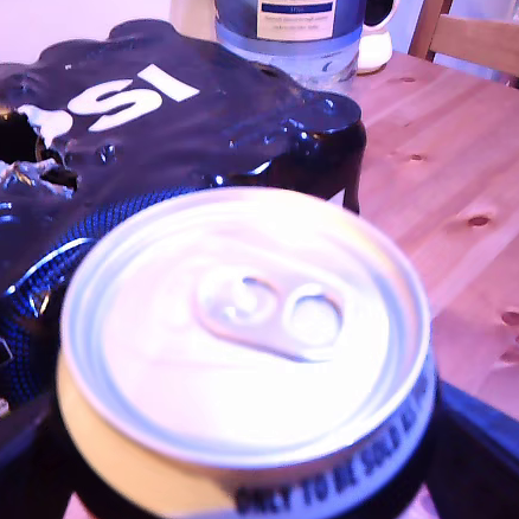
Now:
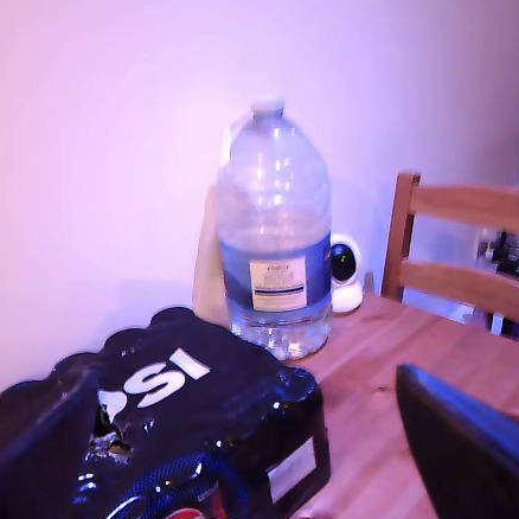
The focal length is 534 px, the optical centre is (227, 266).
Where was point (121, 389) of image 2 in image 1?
[64, 108]
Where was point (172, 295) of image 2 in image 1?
[141, 12]
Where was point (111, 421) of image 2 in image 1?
[48, 145]
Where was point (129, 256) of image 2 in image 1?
out of view
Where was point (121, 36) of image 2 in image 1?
out of view
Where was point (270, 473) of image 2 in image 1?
hidden
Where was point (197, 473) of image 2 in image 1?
hidden
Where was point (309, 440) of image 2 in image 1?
[341, 192]
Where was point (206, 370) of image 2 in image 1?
[194, 91]
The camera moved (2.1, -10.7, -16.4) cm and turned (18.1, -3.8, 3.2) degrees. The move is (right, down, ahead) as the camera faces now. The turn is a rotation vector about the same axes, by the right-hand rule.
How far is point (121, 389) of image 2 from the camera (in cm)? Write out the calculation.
Same point in image 1: (64, 108)
Lens distortion: small
Without the rotation = (64, 108) rotated by (-18.1, 3.8, -3.2) degrees = (104, 290)
Parallax in y = 290 − 389 = -99 px
Pixels from centre = 290 − 266 = 24 px
Depth = (focal length × move down − pixels from centre × move ahead) ÷ parallax = (534 × (-10.7) − 24 × (-16.4)) ÷ (-99) = (-5713.8 − (-393.6)) ÷ (-99) = -5320.2 ÷ (-99) = 53.7 cm
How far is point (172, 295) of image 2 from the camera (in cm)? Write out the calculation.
Same point in image 1: (141, 12)
Lens distortion: small
Without the rotation = (141, 12) rotated by (-18.1, 3.8, -3.2) degrees = (175, 202)
Parallax in y = 202 − 295 = -93 px
Pixels from centre = 202 − 266 = -64 px
Depth = (focal length × move down − pixels from centre × move ahead) ÷ parallax = (534 × (-10.7) − (-64) × (-16.4)) ÷ (-93) = (-5713.8 − 1049.6) ÷ (-93) = -6763.4 ÷ (-93) = 72.7 cm
